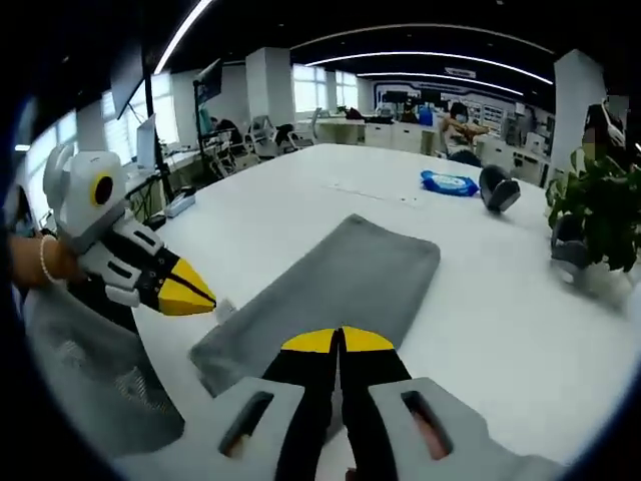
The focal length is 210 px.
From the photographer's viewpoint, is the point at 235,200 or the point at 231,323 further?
the point at 235,200

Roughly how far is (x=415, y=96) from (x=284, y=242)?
625.8 cm

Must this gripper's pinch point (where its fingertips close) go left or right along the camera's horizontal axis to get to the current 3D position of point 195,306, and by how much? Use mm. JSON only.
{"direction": "left", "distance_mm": 118}

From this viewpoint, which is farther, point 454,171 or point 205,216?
point 454,171

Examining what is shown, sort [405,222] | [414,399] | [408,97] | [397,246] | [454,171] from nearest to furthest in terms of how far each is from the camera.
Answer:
[414,399]
[397,246]
[405,222]
[454,171]
[408,97]

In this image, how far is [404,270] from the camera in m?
0.303

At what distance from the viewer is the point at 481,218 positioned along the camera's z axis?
0.418 meters

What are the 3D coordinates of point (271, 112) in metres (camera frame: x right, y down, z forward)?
(-1.240, -2.507, 3.756)

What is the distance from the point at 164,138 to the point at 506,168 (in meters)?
5.722

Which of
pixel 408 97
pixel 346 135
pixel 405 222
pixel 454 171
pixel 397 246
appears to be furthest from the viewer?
pixel 408 97

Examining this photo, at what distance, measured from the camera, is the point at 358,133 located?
12.155ft

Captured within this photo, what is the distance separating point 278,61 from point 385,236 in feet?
16.046

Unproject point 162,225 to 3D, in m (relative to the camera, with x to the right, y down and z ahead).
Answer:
(-0.497, -0.023, 0.477)

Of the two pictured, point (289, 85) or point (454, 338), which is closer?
point (454, 338)

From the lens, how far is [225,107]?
3744mm

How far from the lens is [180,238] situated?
1.356ft

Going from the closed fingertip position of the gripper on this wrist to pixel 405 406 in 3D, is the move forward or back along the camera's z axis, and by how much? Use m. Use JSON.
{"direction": "back", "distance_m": 0.084}

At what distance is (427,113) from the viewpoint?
273.3cm

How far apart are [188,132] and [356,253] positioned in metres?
4.851

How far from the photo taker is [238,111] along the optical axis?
4.016 m

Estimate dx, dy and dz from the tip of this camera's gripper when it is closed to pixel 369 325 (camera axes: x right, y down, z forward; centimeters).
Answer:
(3.2, 5.1, 10.2)

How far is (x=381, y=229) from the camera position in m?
0.373

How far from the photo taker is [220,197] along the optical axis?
60.0 cm

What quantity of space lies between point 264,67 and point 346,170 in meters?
4.237

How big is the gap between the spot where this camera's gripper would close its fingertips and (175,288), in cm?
13.6

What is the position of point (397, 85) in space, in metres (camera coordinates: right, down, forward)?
(2.132, -4.848, 5.468)

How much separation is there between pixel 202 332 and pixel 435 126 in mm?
3483
